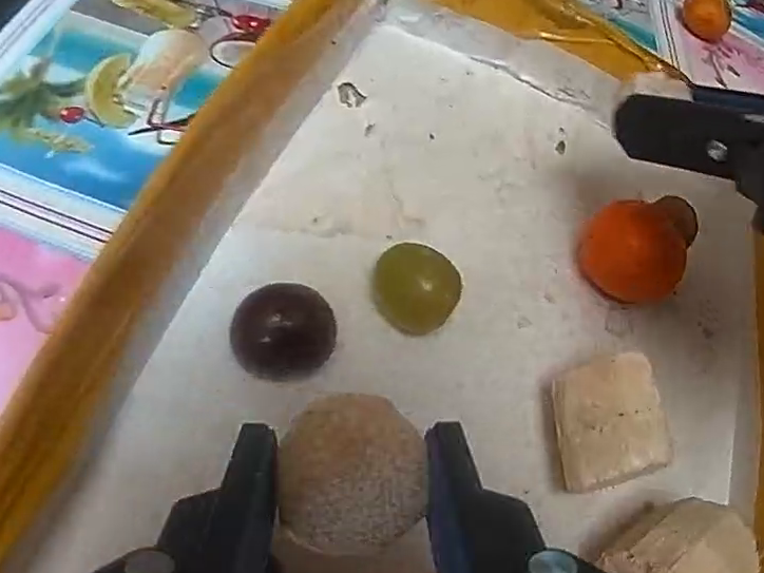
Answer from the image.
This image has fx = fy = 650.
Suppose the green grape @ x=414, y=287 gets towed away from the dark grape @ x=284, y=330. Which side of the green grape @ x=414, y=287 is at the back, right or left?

left

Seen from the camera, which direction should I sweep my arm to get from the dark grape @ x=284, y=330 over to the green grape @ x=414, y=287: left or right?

right

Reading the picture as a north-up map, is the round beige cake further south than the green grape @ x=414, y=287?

yes

